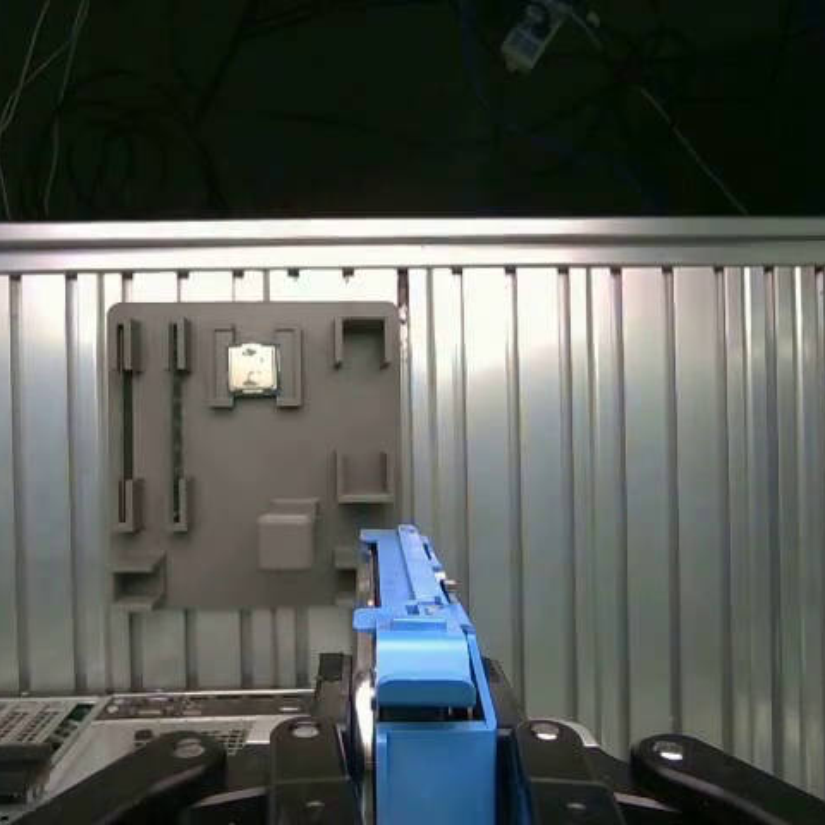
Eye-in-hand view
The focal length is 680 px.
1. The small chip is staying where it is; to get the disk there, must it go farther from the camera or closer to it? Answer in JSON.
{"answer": "farther"}
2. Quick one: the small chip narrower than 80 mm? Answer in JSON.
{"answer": true}
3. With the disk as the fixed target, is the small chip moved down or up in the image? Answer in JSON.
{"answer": "down"}
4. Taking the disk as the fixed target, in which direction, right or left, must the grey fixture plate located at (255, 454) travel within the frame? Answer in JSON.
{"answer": "right"}
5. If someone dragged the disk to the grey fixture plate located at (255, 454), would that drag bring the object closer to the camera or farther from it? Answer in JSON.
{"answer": "farther"}
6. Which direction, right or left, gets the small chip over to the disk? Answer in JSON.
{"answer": "right"}
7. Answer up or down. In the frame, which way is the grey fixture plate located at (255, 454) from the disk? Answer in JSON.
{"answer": "up"}
